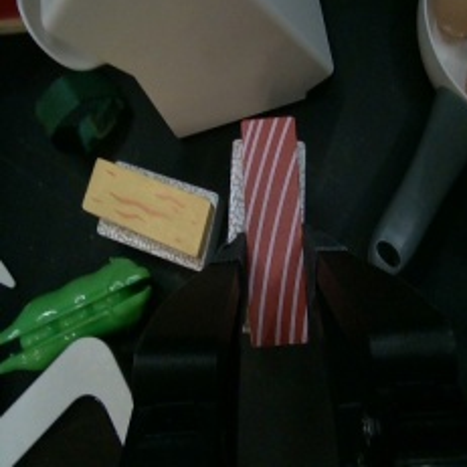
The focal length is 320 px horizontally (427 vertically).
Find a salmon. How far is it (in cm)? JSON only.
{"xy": [269, 229], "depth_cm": 13.1}
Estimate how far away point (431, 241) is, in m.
0.184
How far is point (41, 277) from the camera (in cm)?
21.6
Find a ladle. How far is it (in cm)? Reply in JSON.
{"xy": [431, 164], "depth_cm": 17.0}
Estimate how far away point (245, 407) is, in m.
0.186
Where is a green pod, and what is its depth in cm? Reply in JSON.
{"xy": [71, 310], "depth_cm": 18.4}
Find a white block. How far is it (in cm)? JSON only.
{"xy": [182, 31], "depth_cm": 13.7}
